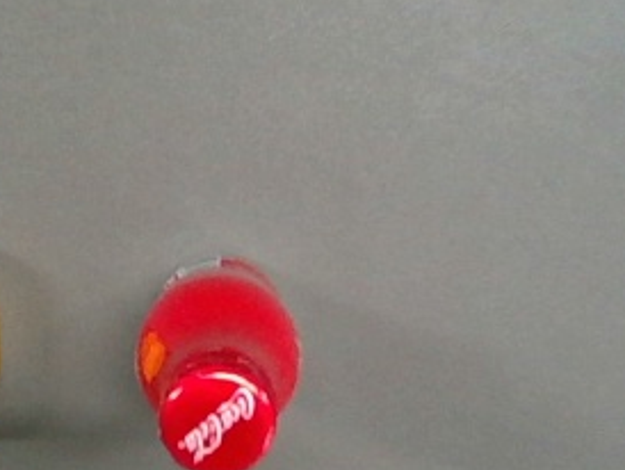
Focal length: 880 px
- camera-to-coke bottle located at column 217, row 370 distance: 19.0 cm
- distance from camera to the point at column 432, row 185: 38.1 cm
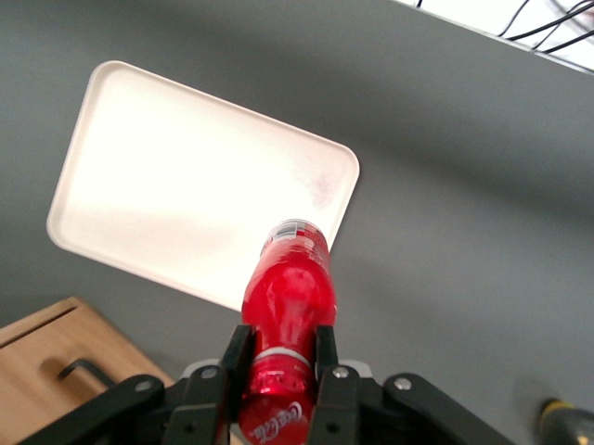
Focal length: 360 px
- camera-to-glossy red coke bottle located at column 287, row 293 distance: 15.5 cm
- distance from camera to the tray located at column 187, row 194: 50.2 cm
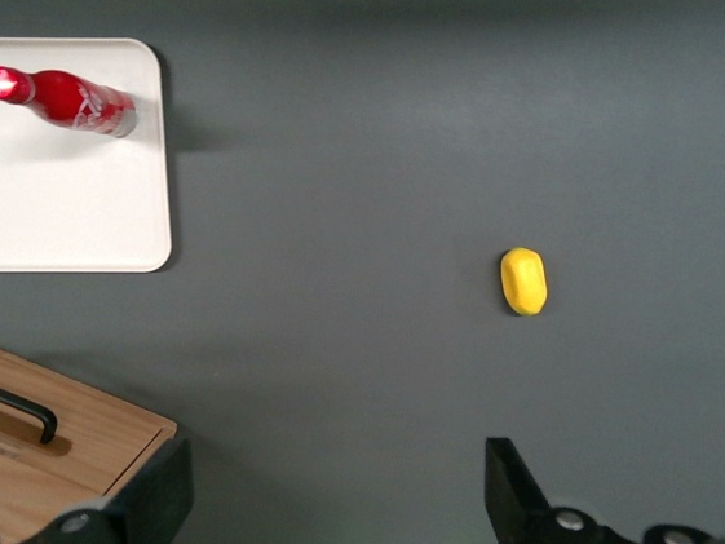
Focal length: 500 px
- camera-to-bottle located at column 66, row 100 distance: 45.5 cm
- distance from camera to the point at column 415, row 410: 64.0 cm
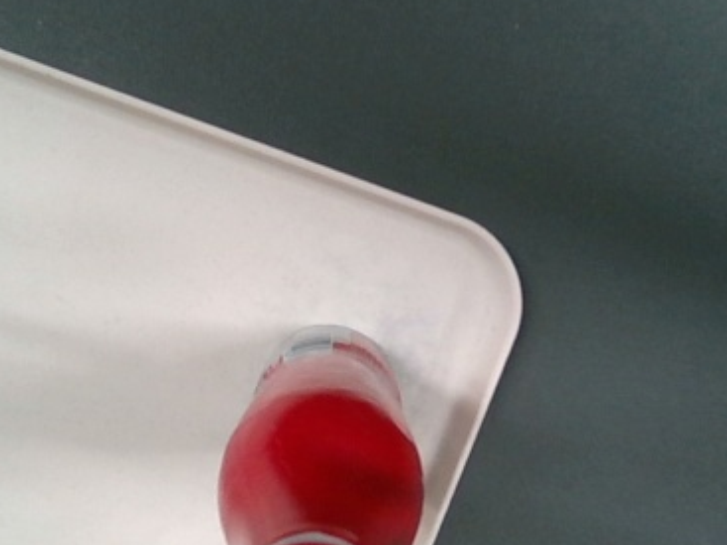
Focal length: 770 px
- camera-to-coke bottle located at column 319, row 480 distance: 15.9 cm
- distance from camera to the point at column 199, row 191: 28.7 cm
